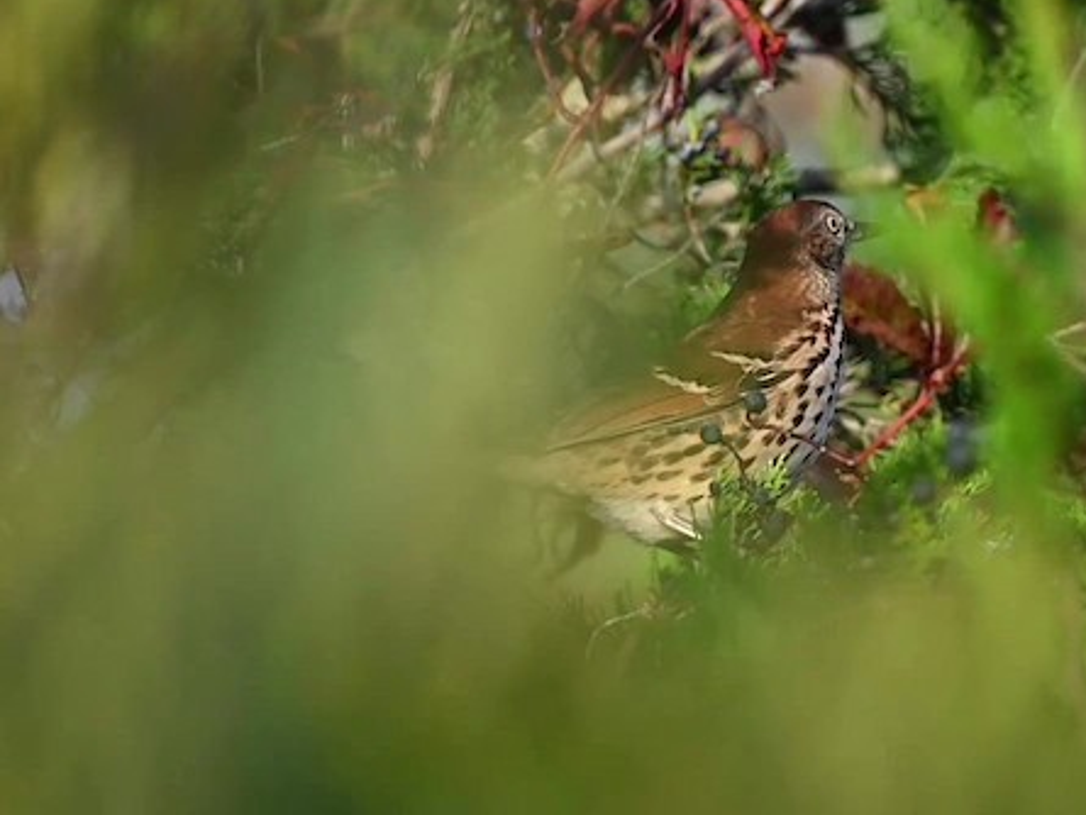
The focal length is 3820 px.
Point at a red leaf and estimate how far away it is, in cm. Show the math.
Location: (889, 315)
Edge pixels: (845, 274), (938, 362)
Size in the image = √((938 - 845)² + (362 - 274)²) = 128 px
Physical size ≈ 5.1 cm
Distance = focal length · physical size / size in the image = 3820 · 5.1 / 128 = 152.2 cm
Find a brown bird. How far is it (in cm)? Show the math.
Location: (718, 391)
Edge pixels: (596, 518), (852, 228)
Size in the image = √((852 - 596)² + (518 - 228)²) = 387 px
Physical size ≈ 15.2 cm
Distance = focal length · physical size / size in the image = 3820 · 15.2 / 387 = 150.0 cm
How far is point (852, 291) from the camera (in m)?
1.53
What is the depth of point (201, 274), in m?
0.84
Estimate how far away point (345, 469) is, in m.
0.81
